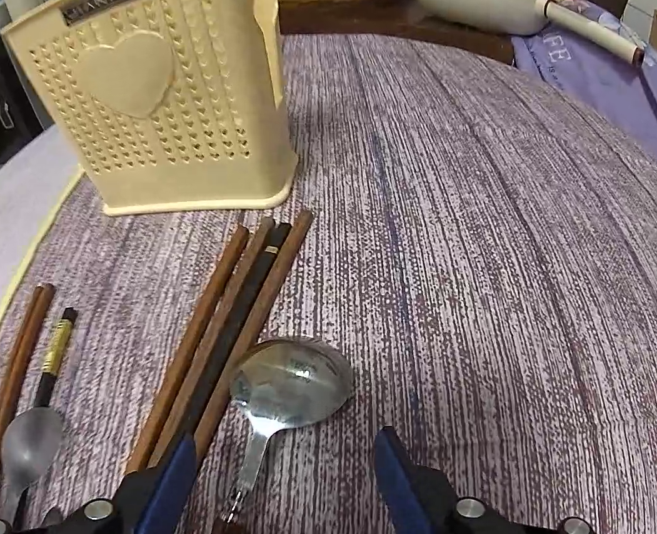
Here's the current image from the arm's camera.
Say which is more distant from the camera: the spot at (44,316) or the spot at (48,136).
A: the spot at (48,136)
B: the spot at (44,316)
A: the spot at (48,136)
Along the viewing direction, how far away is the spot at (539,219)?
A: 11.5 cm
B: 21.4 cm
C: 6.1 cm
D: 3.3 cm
B: 21.4 cm
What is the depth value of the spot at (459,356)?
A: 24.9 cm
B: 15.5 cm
B: 15.5 cm
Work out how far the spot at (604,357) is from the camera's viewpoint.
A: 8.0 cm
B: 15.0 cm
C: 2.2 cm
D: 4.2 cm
B: 15.0 cm
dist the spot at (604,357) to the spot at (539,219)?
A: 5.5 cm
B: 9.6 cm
B: 9.6 cm
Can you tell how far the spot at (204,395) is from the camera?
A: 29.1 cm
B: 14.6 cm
B: 14.6 cm
